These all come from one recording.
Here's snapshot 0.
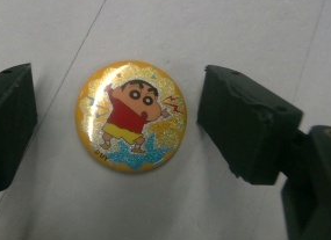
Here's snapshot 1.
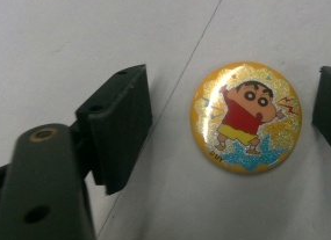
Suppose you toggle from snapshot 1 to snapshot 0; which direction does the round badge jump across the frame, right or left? Left
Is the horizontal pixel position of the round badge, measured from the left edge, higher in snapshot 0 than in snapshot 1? No
